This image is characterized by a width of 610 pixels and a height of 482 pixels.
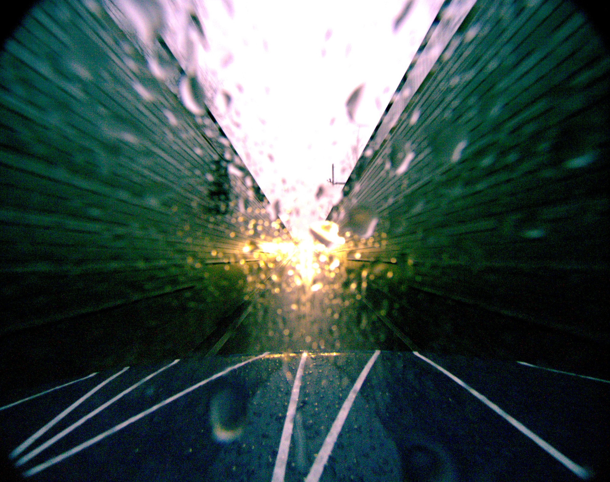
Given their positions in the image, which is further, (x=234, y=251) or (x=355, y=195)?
(x=355, y=195)

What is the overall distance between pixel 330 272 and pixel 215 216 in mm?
6982

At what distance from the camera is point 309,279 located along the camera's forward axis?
9164 millimetres

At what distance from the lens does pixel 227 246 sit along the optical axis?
718 centimetres

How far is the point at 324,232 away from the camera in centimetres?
2594

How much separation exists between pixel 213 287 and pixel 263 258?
748 centimetres

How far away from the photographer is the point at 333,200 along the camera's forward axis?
29.4 meters

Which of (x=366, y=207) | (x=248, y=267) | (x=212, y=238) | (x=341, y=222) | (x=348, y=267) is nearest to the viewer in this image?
(x=212, y=238)

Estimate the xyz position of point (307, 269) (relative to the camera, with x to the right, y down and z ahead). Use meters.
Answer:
(0.06, 1.52, 12.52)

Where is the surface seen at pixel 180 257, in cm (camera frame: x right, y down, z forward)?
(-268, 30, 457)

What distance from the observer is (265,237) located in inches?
552

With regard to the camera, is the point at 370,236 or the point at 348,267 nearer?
the point at 370,236

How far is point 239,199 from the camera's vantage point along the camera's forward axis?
866cm

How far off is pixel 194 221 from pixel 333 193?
22000mm

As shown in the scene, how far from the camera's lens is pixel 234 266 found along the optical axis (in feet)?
26.4

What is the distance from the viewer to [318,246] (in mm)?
39420

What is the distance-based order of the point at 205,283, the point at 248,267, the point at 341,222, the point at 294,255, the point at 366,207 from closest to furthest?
the point at 205,283
the point at 366,207
the point at 248,267
the point at 341,222
the point at 294,255

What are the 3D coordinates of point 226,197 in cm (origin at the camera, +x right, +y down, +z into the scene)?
(-212, -122, 570)

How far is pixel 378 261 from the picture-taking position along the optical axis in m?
6.54

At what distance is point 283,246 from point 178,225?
20.4m

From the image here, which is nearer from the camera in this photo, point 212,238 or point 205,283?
point 205,283

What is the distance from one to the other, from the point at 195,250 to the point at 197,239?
0.88 ft

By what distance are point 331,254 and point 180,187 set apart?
15.3 meters
